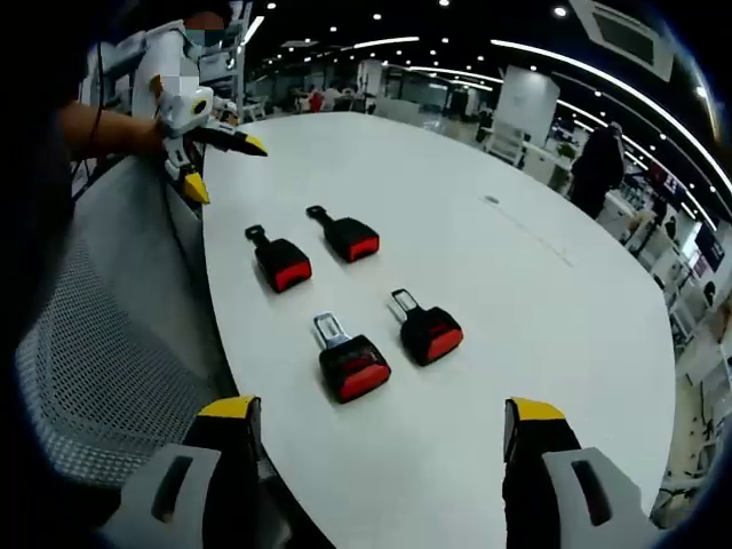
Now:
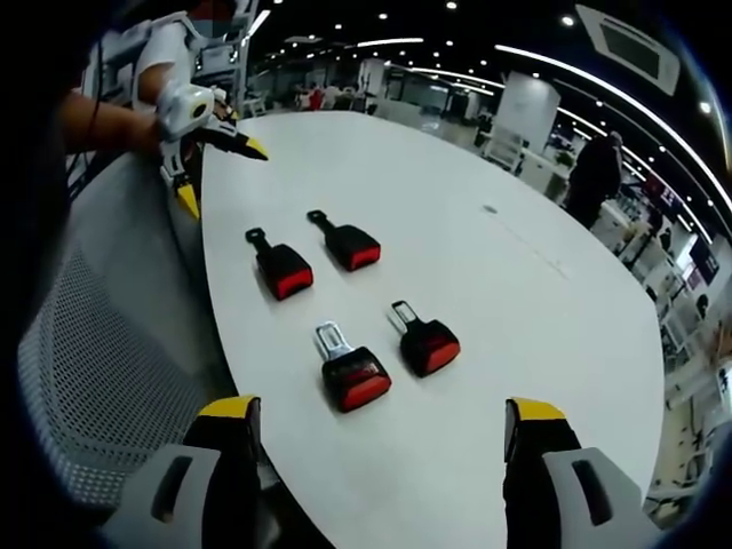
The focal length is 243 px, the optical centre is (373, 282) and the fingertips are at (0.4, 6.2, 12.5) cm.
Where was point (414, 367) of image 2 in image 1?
[415, 356]
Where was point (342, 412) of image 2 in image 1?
[340, 402]
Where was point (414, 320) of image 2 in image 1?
[415, 308]
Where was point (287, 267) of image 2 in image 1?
[286, 260]
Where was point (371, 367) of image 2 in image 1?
[369, 356]
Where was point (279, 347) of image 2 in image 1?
[277, 338]
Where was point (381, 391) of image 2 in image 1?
[381, 380]
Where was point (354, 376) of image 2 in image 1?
[352, 364]
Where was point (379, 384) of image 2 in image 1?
[378, 373]
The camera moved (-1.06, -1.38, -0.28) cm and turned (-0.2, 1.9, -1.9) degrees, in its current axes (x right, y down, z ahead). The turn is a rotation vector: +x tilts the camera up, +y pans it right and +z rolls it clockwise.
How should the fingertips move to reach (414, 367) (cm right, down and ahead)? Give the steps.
Match in image 1: (415, 356)
Lens distortion: too large to triangulate
Depth by eye ≈ 23.4 cm
Right of the camera ≈ 4.2 cm
Down from the camera ≈ 8.7 cm
Offset = (right, down, depth) - fingertips = (4.2, 8.7, 23.4) - (0.4, 6.2, 12.5) = (3.8, 2.5, 10.9) cm
Would the fingertips close on that exact spot? no
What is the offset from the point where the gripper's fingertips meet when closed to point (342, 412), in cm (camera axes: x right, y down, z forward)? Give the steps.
Match in image 1: (340, 402)
Lens distortion: noticeable, but triangulation still works here
Without the rotation = (340, 402) rotated by (0.2, -1.9, 1.9) degrees = (328, 400)
Parallax in x = 328 - 342 = -14 px
Pixels from centre = 328 - 373 = -45 px
Depth = (focal length · move right - pixels from centre · move ahead) / parallax = (243 · (-1.06) - (-45) · (-0.28)) / (-14) = (-257.58 - 12.6) / (-14) = -270.18 / (-14) = 19.3 cm
Right of the camera ≈ -2.7 cm
Down from the camera ≈ 11.5 cm
Offset = (right, down, depth) - fingertips = (-2.7, 11.5, 19.3) - (0.4, 6.2, 12.5) = (-3.1, 5.3, 6.8) cm
Would the fingertips close on that exact spot? no
